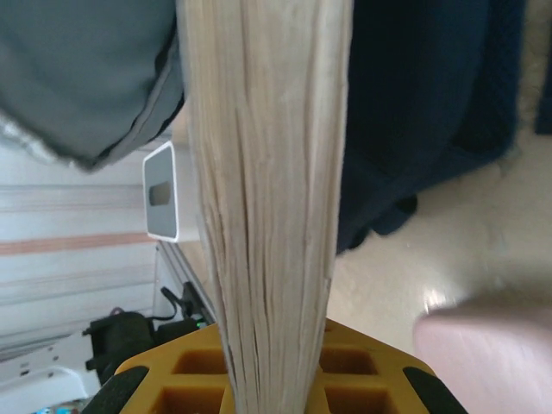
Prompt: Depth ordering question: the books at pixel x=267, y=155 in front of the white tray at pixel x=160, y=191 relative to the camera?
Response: yes

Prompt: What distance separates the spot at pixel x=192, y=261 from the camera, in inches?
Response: 21.9 in

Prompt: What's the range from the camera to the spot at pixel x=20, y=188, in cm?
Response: 55.5 cm

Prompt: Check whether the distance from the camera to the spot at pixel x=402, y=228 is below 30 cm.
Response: yes

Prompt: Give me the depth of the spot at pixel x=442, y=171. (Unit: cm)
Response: 16.5 cm

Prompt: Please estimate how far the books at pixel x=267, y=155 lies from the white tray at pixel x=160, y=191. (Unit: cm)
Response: 44.9 cm

